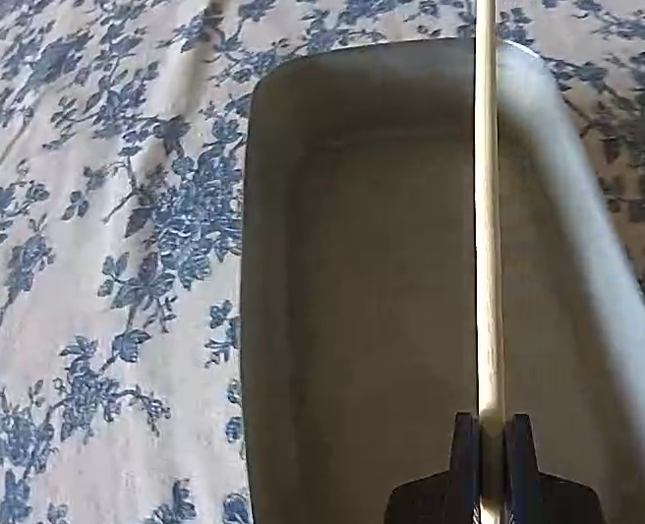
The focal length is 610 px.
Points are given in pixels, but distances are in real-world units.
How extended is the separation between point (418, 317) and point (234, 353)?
74mm

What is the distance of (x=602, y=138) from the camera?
0.891 ft

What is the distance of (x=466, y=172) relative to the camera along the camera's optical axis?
0.875 ft

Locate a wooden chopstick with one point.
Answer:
(487, 165)

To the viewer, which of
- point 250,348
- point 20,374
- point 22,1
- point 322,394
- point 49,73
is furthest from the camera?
point 22,1

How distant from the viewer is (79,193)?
305 millimetres

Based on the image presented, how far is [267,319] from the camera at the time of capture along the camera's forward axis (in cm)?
21.1

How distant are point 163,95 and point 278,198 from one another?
0.433ft

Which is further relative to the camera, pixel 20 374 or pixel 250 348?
pixel 20 374

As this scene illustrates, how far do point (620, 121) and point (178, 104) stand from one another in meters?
0.241

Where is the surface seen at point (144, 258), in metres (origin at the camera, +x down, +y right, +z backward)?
(-0.002, -0.083, -0.271)

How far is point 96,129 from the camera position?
33.4cm

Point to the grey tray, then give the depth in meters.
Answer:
(298, 303), 0.242 meters

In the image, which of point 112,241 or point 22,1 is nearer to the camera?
point 112,241

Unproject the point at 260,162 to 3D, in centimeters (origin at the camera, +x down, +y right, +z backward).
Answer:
(-3.8, -2.5, -23.4)

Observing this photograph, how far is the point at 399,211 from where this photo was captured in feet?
0.853

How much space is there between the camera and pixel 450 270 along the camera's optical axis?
0.240 m

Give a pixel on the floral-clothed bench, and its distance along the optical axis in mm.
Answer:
[3,204], 314 mm

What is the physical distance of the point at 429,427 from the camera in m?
0.205

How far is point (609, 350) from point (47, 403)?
228mm
